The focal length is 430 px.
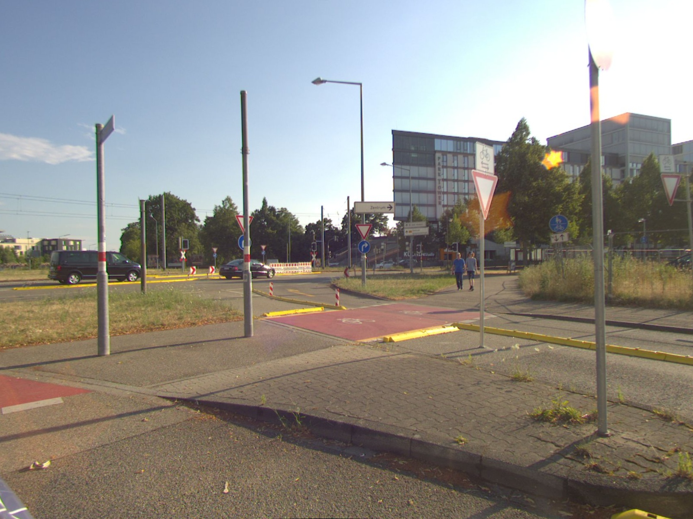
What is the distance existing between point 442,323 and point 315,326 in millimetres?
2809

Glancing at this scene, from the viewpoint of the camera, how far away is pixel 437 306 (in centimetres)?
1400

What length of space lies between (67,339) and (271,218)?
222ft

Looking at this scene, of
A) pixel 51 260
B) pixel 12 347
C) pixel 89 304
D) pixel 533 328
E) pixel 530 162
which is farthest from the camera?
pixel 530 162

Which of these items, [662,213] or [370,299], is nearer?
[370,299]

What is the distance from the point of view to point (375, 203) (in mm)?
20497

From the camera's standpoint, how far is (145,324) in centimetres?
916

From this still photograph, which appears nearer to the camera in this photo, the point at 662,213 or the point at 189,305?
the point at 189,305

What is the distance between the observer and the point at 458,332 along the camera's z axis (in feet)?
28.2

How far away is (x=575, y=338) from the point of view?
7367 millimetres

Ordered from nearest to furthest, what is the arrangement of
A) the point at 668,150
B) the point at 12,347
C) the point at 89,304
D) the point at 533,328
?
the point at 12,347 → the point at 533,328 → the point at 668,150 → the point at 89,304

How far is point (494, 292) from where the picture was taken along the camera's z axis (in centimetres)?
1811

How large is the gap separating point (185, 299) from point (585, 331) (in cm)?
1008

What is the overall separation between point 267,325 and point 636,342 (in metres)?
6.85

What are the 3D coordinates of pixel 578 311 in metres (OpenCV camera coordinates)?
(5.83, 1.28, 11.17)

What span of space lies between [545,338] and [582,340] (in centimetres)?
58

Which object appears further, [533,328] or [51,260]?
[51,260]

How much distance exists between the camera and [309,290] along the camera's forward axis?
21351mm

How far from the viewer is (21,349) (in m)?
6.98

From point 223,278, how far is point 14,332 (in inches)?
889

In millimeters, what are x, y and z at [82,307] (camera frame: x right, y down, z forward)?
(-7876, 1387, 12535)

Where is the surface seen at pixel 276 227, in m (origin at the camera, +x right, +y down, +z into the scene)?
(-12.34, -5.40, 75.16)

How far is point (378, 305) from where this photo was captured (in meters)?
14.5
